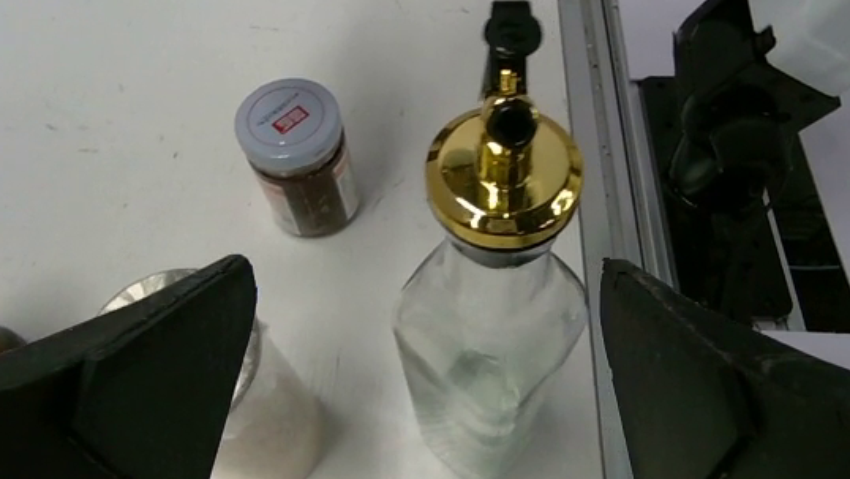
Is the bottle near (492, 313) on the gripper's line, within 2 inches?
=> Yes.
